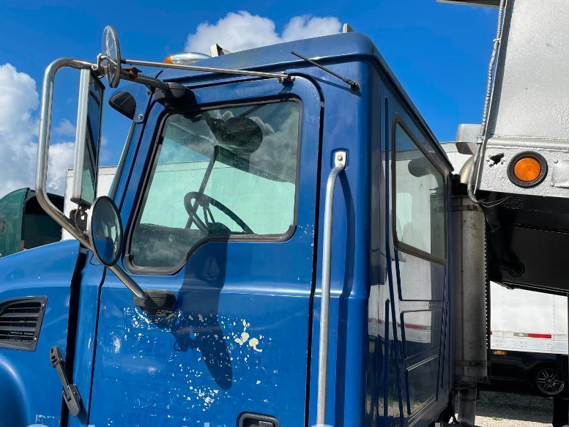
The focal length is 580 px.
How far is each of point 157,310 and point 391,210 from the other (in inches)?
37.4

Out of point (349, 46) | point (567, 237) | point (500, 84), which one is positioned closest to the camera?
point (500, 84)

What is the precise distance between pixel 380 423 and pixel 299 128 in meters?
1.05

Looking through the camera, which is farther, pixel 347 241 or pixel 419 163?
pixel 419 163

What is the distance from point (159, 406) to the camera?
80.3 inches

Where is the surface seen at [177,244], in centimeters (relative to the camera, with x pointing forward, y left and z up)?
(219, 41, -12)

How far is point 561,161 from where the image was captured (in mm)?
1592

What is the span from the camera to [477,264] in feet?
11.8

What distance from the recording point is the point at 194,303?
6.67 ft

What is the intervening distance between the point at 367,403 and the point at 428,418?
1.09m

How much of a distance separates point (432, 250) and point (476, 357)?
965mm

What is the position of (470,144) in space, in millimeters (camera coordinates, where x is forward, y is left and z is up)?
(1960, -631, 234)

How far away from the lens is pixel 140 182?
2297 mm

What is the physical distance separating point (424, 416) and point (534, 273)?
1.26 meters

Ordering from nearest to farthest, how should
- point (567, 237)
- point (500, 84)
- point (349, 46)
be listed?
point (500, 84) → point (349, 46) → point (567, 237)

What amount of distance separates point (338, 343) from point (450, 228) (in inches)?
80.0

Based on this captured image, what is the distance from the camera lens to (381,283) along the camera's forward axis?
2001mm

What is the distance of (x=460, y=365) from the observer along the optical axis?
358 centimetres

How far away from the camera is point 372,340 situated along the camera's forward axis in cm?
187

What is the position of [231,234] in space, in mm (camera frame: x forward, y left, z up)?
(2082, 191, -74)

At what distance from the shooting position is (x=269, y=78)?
2114mm

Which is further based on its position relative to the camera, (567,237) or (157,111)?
(567,237)

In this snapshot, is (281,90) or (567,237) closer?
(281,90)
